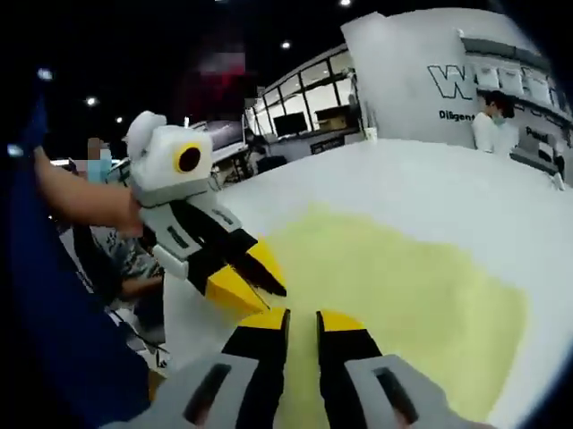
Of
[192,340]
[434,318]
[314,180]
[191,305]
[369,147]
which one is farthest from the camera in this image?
[369,147]

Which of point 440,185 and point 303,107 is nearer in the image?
point 440,185

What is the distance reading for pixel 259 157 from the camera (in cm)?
322.8

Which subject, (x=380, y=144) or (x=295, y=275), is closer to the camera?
(x=295, y=275)

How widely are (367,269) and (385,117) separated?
280.1 cm

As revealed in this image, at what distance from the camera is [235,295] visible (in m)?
0.119

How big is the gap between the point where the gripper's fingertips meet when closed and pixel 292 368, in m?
0.060

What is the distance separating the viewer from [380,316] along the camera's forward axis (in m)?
0.141

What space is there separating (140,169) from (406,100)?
287.7 cm

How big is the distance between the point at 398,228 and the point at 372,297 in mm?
125

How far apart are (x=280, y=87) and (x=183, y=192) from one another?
5.637 m

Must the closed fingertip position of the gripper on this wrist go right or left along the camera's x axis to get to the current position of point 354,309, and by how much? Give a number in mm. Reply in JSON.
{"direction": "right", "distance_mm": 41}

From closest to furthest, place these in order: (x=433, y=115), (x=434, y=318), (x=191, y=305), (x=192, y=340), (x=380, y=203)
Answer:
(x=434, y=318)
(x=192, y=340)
(x=191, y=305)
(x=380, y=203)
(x=433, y=115)

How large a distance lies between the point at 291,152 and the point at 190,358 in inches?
103.96

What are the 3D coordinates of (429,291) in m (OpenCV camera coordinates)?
(0.128, 0.066, 0.143)

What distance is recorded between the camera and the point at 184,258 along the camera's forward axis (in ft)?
0.388

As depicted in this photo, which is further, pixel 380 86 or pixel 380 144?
pixel 380 86

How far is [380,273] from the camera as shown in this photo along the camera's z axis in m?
0.185

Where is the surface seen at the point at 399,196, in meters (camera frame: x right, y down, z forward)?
(0.198, -0.055, 0.327)

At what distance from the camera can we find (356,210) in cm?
31.3

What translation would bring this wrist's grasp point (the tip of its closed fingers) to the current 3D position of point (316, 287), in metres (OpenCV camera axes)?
(0.009, 0.011, 0.063)

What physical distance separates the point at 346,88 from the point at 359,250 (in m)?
4.043

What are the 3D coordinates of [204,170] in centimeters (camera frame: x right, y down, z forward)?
(-8.9, -5.2, 16.2)

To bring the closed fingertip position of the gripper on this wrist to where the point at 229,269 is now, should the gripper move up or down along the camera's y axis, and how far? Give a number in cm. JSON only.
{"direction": "up", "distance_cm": 2.2}

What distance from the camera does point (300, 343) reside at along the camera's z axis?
0.136 meters

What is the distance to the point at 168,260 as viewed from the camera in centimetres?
11.4

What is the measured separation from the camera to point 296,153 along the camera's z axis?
2.445m
